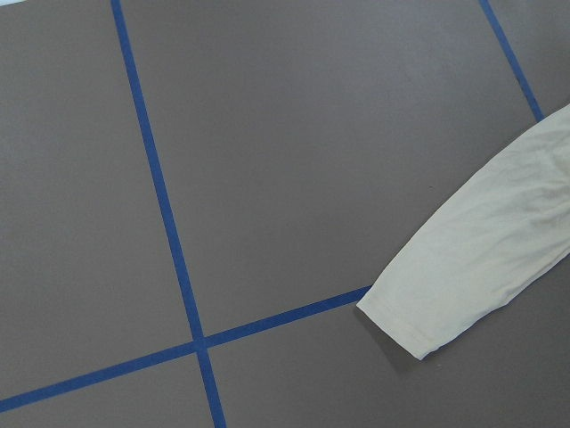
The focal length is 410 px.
So is point (91, 150) further from the camera than 270 millimeters, would you say? Yes or no? -> yes
I'd like the distance from the camera to point (104, 206). No need to be exact. -> 390 millimeters
Distance from point (245, 102) to point (485, 100)? No need to be exact. -> 254 millimeters
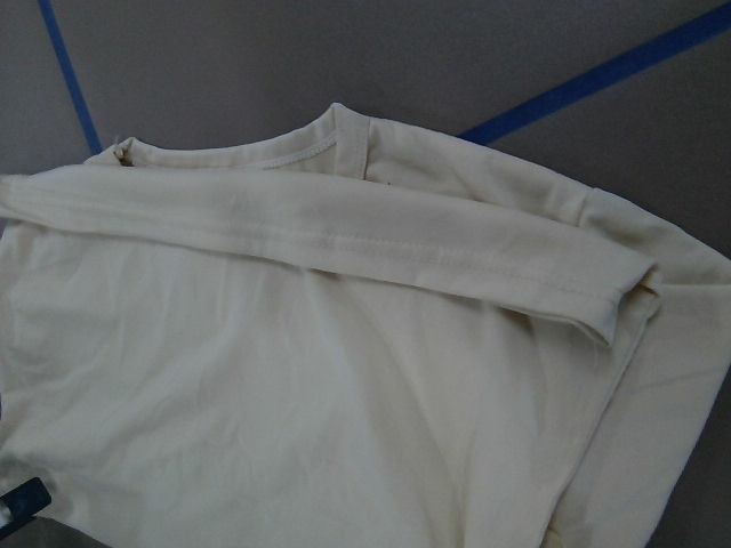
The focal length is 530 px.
So is point (329, 65) further from the camera than 130 millimeters, would you say? Yes or no? -> yes
I'd like the distance from the camera to point (241, 322). No need to be exact. -> 305 millimeters
Distance from point (698, 282) to point (546, 272)? No need to be exact. -> 60 millimeters
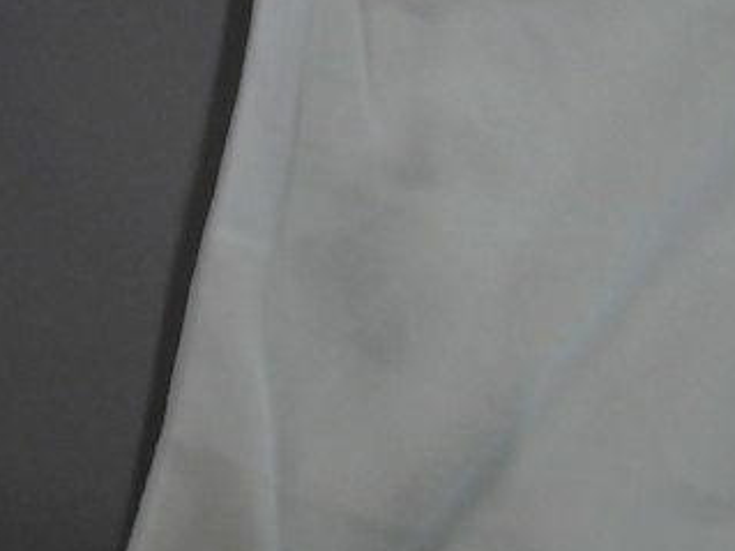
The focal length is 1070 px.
So is point (565, 303) further from the camera than 120 millimeters, would you say? Yes or no? -> yes
I'd like the distance from the camera to point (150, 19). No need to be exact. -> 162 millimeters
Distance from point (353, 107) to point (150, 19)? No need to be exact. -> 34 millimeters
